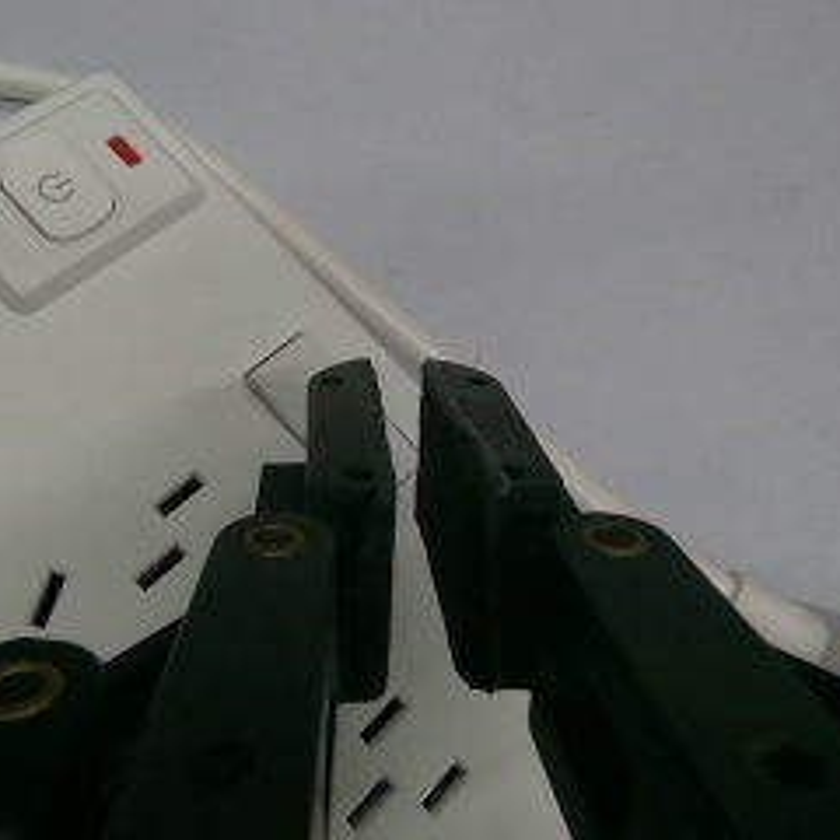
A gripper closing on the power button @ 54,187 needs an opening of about 1.3 cm.
